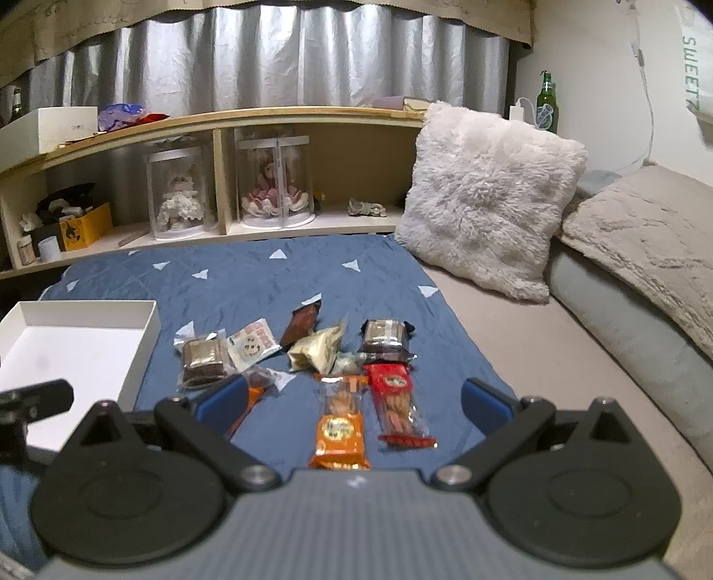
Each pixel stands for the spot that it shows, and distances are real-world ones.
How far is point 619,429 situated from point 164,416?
0.12 m

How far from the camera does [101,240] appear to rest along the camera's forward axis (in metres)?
0.73

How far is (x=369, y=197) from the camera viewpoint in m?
1.01

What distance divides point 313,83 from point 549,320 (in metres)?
0.92

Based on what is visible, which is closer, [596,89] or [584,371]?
[584,371]

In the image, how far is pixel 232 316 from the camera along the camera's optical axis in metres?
0.51

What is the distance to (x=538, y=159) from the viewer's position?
0.55 meters

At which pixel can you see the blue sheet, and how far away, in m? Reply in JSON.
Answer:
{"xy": [250, 277], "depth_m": 0.602}

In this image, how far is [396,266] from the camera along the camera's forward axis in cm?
65.8

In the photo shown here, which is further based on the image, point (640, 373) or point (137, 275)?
point (137, 275)

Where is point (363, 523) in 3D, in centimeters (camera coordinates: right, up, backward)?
(0.1, -3.5, -4.6)

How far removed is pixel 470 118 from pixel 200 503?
767mm

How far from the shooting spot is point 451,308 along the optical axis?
59.2 cm

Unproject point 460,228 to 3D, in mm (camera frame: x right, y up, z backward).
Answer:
(210, 165, -636)

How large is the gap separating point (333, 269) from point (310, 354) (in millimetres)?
260

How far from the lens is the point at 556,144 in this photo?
548mm

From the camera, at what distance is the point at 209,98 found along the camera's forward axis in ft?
2.61
